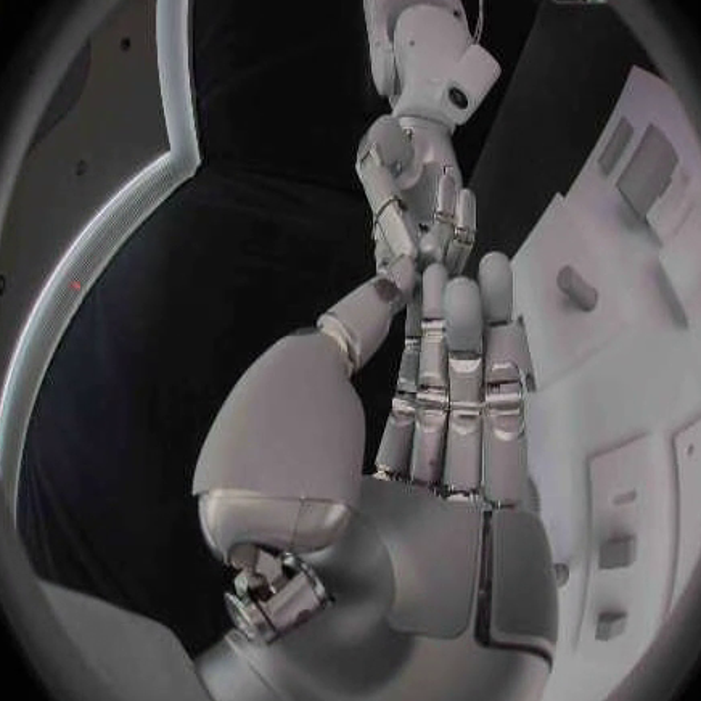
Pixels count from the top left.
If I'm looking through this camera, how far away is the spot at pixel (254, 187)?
118.2 centimetres
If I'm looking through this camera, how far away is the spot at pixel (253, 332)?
80.8 centimetres
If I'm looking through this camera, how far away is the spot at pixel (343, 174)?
114.1 centimetres
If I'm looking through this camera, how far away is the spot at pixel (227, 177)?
120.7 centimetres
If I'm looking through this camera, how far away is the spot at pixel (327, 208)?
117.1 centimetres
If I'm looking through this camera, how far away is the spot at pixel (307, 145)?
104.2 centimetres
